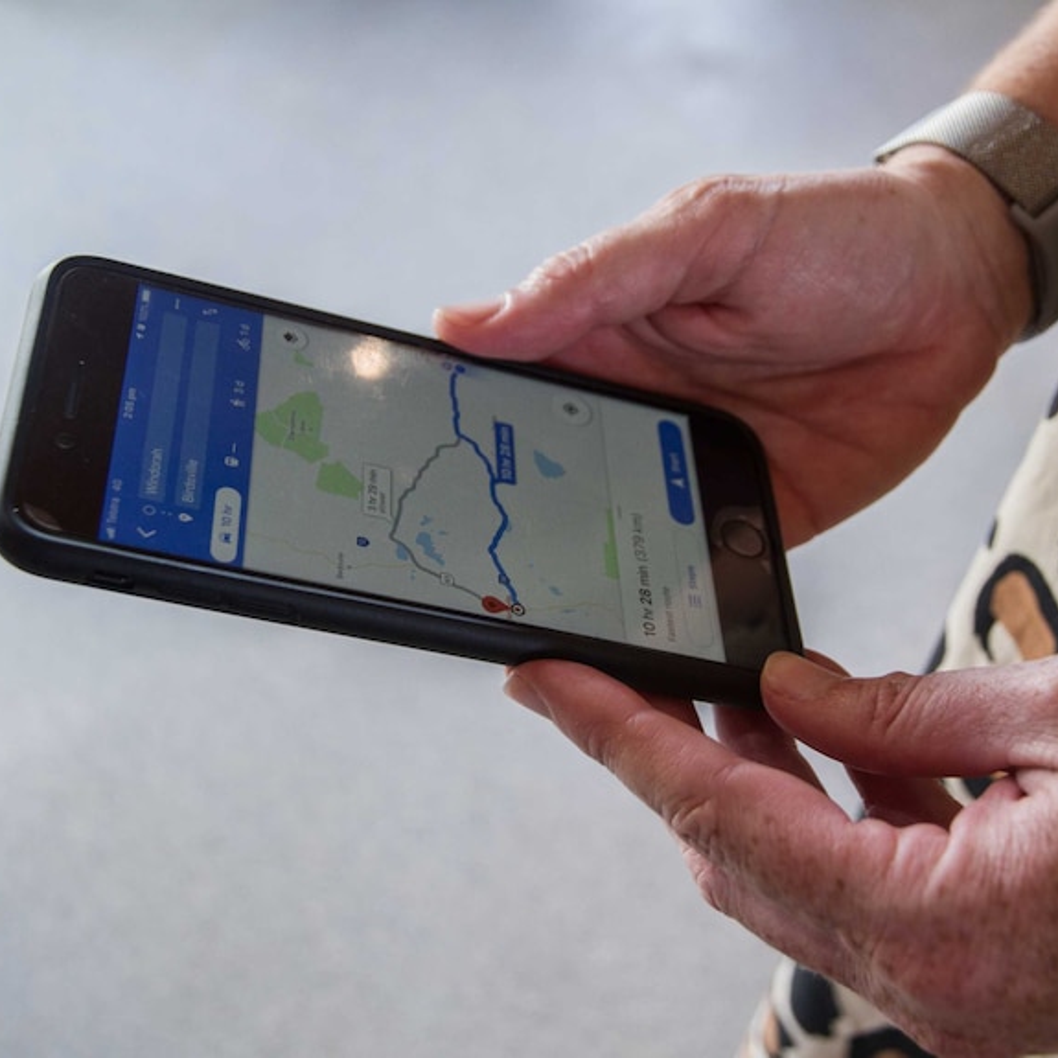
(1) Figure out the length of the smartphone at column 385, row 484. Roughly is fine.
Solution: About 14cm
(2) From the camera, how far is the smartphone at column 385, row 484? Roughly is fine.
Solution: About 33cm
